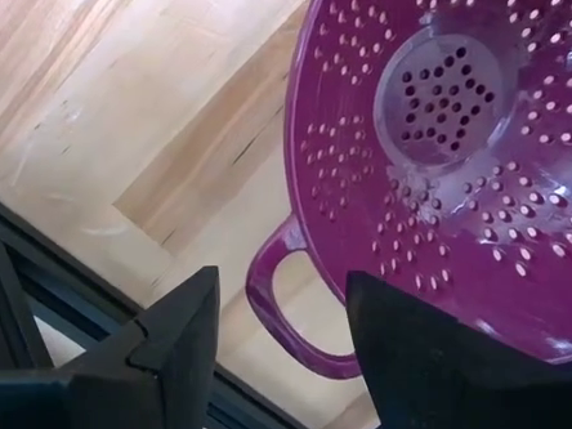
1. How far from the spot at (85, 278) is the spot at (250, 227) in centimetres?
around 7.6 centimeters
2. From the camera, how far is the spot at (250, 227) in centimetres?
around 18.9 centimeters
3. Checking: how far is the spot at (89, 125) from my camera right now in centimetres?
around 15.8 centimeters
